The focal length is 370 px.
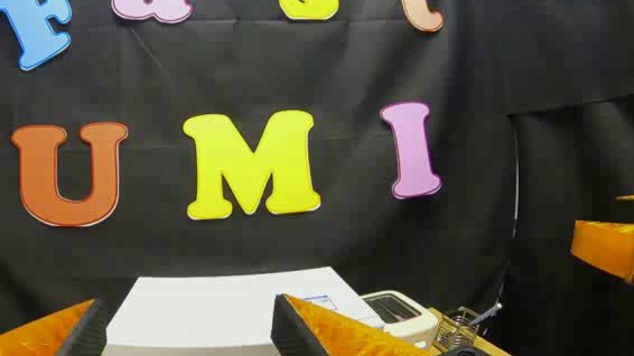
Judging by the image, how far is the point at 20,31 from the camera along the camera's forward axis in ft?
2.104

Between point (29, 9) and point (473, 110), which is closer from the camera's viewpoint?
point (29, 9)

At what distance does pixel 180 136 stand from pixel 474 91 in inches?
36.43

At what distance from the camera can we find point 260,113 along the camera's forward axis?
91.2 cm

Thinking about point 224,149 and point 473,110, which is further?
point 473,110

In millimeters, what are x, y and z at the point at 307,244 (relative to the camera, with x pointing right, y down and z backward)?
(-18, 200, -946)

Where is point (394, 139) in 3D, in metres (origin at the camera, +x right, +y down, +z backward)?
(0.226, -0.117, -1.000)

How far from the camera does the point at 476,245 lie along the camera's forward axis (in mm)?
1091

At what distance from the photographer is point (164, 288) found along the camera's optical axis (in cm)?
59.1

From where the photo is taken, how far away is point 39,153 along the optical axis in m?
0.685

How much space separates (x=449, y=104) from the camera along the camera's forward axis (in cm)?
105.8

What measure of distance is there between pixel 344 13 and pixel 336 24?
0.055m

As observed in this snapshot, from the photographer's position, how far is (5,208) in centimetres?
63.6

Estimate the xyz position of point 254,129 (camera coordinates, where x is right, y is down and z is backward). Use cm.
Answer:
(-15.9, -14.3, -90.7)

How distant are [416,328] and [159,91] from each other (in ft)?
2.777

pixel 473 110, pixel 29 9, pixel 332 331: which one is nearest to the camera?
pixel 332 331

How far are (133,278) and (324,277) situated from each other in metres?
0.473

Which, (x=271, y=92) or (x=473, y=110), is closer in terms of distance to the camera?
(x=271, y=92)

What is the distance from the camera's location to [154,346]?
391mm

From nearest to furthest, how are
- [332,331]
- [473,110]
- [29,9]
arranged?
[332,331] → [29,9] → [473,110]

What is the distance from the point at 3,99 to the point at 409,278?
128.3cm

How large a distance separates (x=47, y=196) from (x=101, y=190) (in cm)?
14.5

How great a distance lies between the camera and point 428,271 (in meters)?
1.048
